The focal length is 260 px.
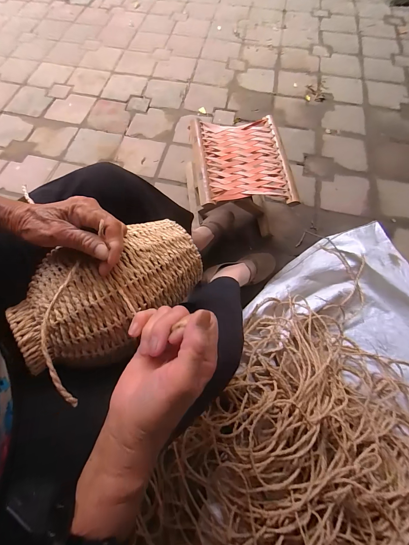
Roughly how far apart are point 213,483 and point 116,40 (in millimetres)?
1948

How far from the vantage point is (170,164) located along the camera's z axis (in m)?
0.972

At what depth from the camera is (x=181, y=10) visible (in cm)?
141.2

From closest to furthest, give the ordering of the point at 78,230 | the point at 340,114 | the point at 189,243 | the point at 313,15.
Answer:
1. the point at 78,230
2. the point at 189,243
3. the point at 340,114
4. the point at 313,15

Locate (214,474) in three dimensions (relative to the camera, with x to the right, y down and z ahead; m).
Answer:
(0.009, 0.423, 0.635)

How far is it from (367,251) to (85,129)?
118.4 centimetres

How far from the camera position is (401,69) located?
1.314 metres

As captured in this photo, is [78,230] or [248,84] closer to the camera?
[78,230]

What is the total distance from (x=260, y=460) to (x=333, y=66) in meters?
1.709

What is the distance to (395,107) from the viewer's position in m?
1.213

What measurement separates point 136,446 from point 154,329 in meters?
0.086

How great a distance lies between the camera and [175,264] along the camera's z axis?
0.349 metres

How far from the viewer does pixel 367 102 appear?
1212mm

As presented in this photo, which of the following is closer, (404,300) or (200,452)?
(200,452)

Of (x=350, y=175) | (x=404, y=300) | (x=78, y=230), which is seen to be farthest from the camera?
(x=350, y=175)

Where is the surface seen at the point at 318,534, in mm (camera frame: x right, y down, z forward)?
(209, 493, 614)

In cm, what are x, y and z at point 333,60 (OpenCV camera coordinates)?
(68.0, -115.0, 130.8)

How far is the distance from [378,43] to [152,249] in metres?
1.959

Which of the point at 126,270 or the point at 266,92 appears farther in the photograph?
the point at 266,92

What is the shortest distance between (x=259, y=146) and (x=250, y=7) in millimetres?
1533

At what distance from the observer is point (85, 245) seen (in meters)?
0.248

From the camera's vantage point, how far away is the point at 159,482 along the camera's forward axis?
2.129 feet

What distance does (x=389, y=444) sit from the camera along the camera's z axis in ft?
2.453
